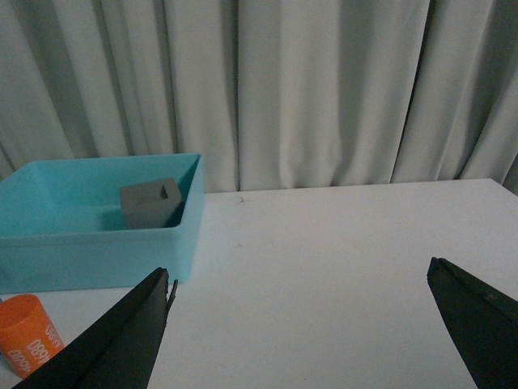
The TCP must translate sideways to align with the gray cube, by 169 millimetres to the left.
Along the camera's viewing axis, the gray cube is 477 millimetres out.
